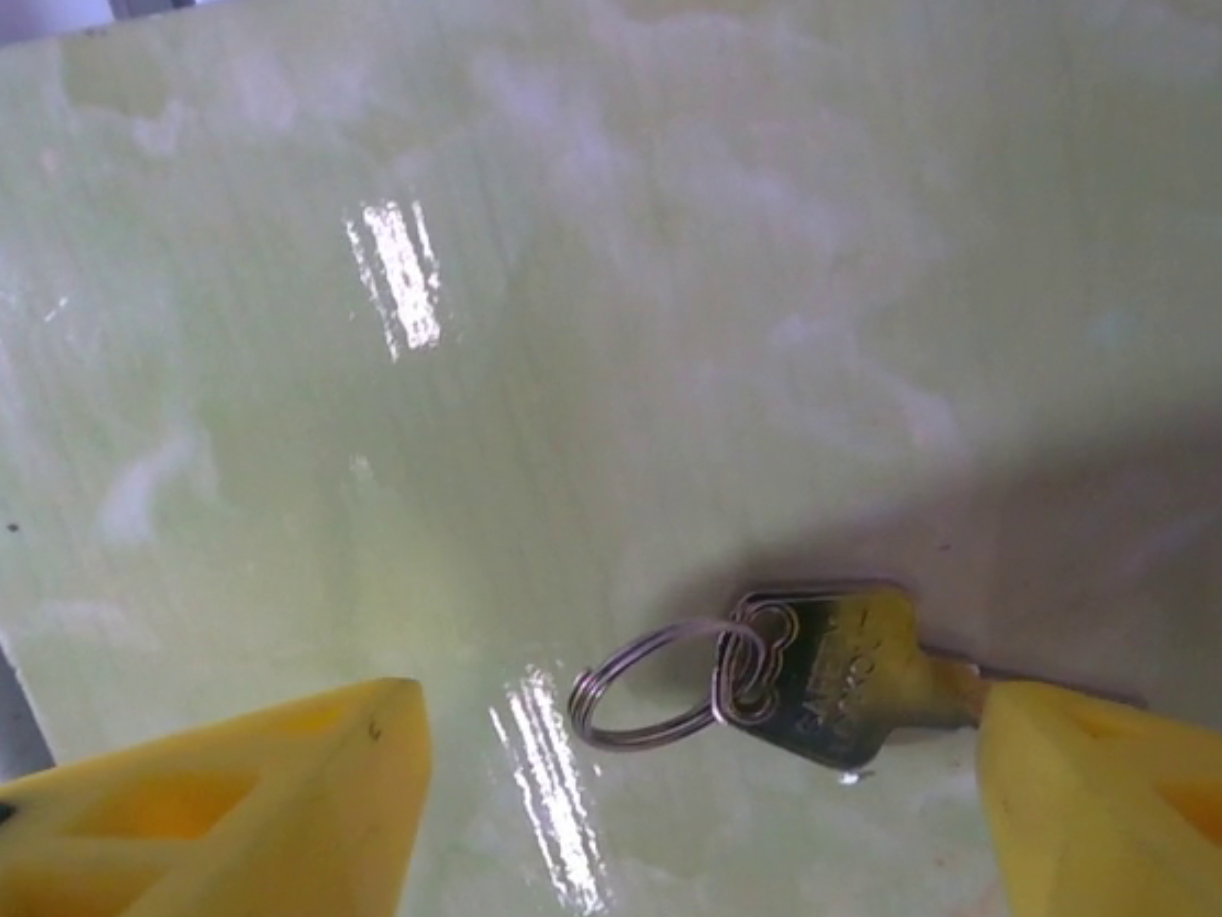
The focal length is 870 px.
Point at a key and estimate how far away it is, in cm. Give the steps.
Pixel: (847, 676)
Endpoints: (713, 677), (983, 677)
Apparent size = 983 - 713 = 270 px
Real size ≈ 3.2 cm
Depth = focal length * real size / apparent size = 870 * 3.2 / 270 = 10.3 cm
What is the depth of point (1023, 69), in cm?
8.4
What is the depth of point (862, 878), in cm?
11.3
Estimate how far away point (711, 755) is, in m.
0.107
